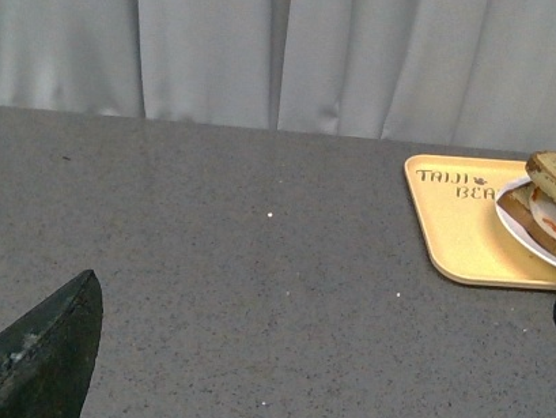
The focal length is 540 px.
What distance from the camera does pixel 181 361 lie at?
42.0 cm

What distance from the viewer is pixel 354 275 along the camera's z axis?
51.3 cm

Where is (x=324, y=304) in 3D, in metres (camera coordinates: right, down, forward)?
(0.040, 0.083, 0.480)

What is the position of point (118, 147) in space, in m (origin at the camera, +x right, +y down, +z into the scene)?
(-0.201, -0.078, 0.684)

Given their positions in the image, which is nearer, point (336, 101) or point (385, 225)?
point (385, 225)

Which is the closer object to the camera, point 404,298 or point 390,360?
point 390,360

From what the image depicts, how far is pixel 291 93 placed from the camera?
711mm

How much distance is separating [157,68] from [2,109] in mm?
235

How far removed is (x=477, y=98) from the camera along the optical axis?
0.70m

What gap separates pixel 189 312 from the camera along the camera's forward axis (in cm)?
46.2

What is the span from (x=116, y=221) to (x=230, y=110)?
0.831 ft

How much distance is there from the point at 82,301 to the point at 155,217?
0.49m

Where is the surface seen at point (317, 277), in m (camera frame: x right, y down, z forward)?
(0.037, 0.063, 0.510)

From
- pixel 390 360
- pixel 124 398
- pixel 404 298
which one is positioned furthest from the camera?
pixel 404 298

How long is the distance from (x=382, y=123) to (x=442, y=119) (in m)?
0.08

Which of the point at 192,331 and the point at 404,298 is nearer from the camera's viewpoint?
the point at 192,331

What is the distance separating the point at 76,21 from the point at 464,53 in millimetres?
487

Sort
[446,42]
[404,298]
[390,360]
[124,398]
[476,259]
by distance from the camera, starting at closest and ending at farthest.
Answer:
[124,398]
[390,360]
[404,298]
[476,259]
[446,42]

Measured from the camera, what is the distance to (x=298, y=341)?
0.44 metres

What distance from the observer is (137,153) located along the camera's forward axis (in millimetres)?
674

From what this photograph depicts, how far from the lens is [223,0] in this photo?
0.65m

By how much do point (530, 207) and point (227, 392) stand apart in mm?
348

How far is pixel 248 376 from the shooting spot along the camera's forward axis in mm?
412
